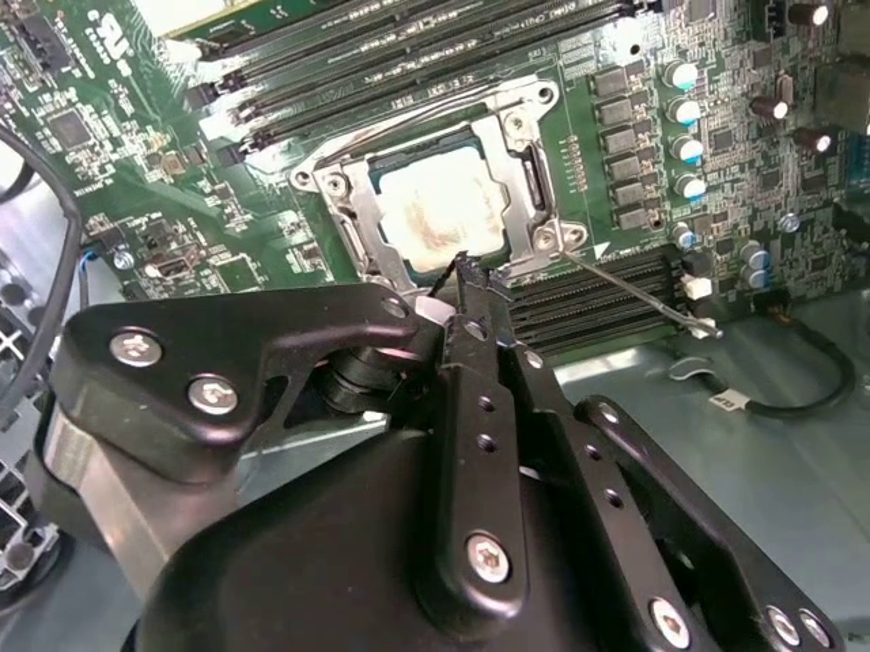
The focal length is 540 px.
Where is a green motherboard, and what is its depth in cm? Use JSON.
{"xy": [188, 136], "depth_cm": 19.8}
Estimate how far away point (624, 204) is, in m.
0.20
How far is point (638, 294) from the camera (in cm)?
22.5
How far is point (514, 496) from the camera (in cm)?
7.4
